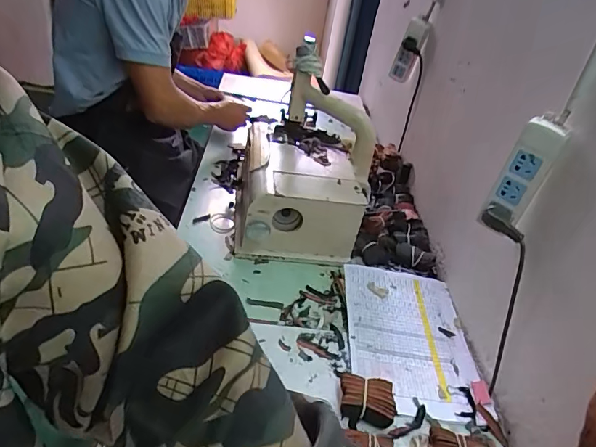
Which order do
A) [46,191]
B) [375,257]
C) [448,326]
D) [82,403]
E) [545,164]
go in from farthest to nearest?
[375,257] > [448,326] > [545,164] > [82,403] > [46,191]

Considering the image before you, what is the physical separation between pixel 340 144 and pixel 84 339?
790 millimetres

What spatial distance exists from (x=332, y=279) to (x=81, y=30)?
0.678 m

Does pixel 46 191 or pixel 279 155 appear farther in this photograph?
pixel 279 155

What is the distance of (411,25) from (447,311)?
70.3 cm

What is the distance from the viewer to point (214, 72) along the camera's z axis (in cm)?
254.1

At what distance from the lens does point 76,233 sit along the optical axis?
0.759 feet

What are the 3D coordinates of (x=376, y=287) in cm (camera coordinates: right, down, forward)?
(14.5, 11.9, 80.0)

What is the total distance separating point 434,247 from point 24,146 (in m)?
0.810

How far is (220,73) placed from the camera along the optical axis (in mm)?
2490

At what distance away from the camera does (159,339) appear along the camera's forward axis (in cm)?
26.1

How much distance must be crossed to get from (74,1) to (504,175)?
802 mm

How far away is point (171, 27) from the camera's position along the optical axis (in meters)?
0.857

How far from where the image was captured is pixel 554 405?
539mm

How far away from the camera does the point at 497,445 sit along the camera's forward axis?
23.77 inches

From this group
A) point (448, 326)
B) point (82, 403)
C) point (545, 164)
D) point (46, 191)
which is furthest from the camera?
point (448, 326)

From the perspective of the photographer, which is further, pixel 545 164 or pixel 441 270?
pixel 441 270

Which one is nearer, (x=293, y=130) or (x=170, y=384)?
(x=170, y=384)

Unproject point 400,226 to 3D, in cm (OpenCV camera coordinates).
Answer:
(22.6, 0.7, 95.1)

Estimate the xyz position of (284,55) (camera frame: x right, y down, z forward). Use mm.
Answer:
(-81, -990, 2539)

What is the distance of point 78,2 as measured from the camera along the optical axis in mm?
792

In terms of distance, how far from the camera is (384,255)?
897mm

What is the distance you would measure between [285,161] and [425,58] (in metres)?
0.440
